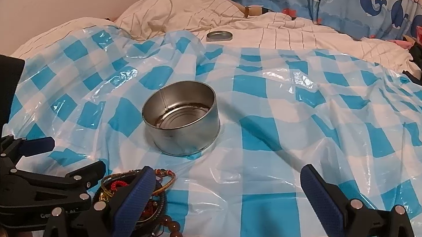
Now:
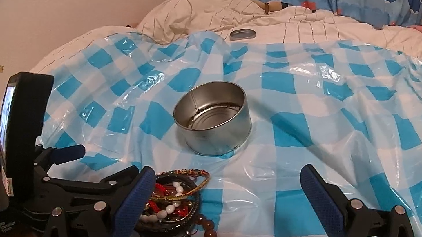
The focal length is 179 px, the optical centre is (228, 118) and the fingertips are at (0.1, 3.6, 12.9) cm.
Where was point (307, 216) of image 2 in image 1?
[275, 221]
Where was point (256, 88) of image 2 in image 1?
[227, 90]
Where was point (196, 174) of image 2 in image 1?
[162, 174]
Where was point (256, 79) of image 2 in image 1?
[228, 81]
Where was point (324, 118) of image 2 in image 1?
[295, 124]
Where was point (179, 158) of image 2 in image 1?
[145, 156]
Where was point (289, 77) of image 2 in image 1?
[261, 81]
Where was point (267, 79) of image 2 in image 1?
[239, 82]
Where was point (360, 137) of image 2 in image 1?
[330, 144]
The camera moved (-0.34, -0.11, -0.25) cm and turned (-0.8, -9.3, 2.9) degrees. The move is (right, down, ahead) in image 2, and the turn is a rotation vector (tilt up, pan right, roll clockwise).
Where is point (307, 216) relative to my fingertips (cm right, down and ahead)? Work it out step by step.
In image 1: (275, 221)
Lens distortion: too large to triangulate
Depth by eye ≈ 13.4 cm
Right of the camera ≈ 7.3 cm
Down from the camera ≈ 9.0 cm
Offset = (right, down, depth) - fingertips = (7.3, 9.0, 13.4) - (0.1, 3.6, 12.9) = (7.2, 5.4, 0.5) cm
Between the fingers? no
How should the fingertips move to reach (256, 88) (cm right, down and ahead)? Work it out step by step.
In image 1: (227, 90)
Lens distortion: small
Without the rotation = (227, 90) rotated by (0.8, 9.3, -2.9) degrees = (255, 86)
Disparity in y = 86 - 88 = -2 px, too small to triangulate
Depth by eye ≈ 27.1 cm
Right of the camera ≈ 4.4 cm
Down from the camera ≈ -4.6 cm
Offset = (right, down, depth) - fingertips = (4.4, -4.6, 27.1) - (0.1, 3.6, 12.9) = (4.3, -8.2, 14.2) cm
Between the fingers? no
